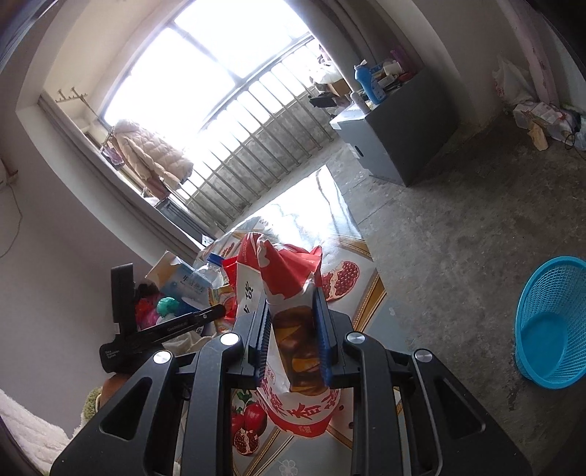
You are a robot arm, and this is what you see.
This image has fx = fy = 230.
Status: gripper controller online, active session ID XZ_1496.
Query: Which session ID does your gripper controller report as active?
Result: XZ_1496
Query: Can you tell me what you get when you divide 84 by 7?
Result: Dividing 84 by 7 gives 12.
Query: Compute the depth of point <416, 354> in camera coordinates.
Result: about 6.7 cm
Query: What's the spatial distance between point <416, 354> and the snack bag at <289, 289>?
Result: about 6.7 cm
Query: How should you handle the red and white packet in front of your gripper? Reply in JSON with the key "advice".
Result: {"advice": "Grip it gently but securely, since the soft packaging can crumple or tear if squeezed too hard."}
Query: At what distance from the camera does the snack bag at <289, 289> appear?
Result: about 11.0 cm
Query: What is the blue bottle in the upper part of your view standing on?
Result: The blue bottle is standing on a grey box-like stand.
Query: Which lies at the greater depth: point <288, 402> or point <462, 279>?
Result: point <462, 279>
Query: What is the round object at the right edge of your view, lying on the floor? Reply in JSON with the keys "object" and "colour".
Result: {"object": "plastic basket", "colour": "blue"}
